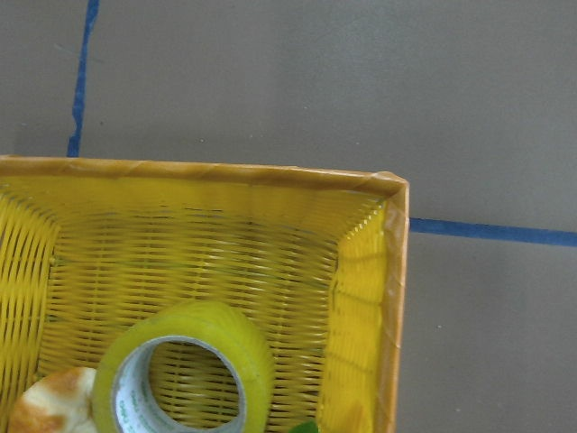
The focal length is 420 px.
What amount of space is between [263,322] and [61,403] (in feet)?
0.465

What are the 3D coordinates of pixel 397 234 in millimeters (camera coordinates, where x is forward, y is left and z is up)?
(237, -61, -11)

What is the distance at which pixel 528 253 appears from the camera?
0.291m

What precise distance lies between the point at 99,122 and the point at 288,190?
17.9 cm

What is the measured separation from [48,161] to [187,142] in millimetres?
98

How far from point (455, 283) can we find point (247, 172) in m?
0.166

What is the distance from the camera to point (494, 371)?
0.941ft

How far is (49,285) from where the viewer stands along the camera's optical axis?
12.41 inches

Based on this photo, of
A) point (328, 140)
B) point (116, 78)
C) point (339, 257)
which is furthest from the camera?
point (116, 78)

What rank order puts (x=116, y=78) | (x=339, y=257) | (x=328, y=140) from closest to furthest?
1. (x=339, y=257)
2. (x=328, y=140)
3. (x=116, y=78)

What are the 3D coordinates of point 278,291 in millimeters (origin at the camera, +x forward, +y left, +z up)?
(298, 8, -55)

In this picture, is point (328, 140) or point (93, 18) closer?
point (328, 140)

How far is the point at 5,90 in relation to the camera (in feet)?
1.121

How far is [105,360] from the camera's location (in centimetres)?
25.5

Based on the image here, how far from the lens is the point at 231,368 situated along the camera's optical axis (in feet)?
0.811

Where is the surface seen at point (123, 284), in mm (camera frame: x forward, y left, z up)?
(309, 123, -51)

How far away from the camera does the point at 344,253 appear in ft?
0.933

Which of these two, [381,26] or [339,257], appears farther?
[381,26]

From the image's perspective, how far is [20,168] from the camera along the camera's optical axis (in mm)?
261

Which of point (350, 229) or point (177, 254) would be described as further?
point (177, 254)

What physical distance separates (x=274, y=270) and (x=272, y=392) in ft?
0.279

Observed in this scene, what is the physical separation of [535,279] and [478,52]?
0.167 meters

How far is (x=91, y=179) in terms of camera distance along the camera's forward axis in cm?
26.3
